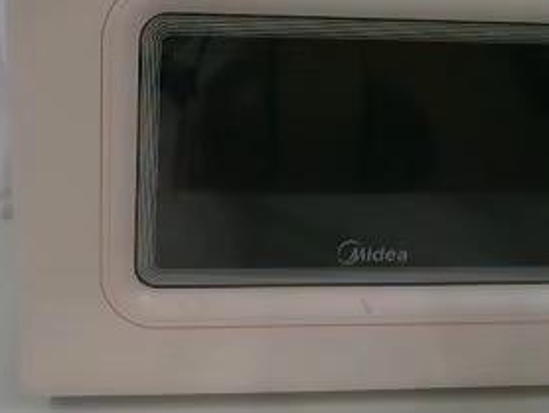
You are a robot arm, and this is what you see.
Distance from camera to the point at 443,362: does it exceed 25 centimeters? yes
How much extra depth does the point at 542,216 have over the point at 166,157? about 5.5 centimeters
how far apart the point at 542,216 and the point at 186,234 about 17.3 centimeters
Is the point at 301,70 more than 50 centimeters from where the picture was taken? no
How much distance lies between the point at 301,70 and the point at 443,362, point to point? about 17.3 centimeters
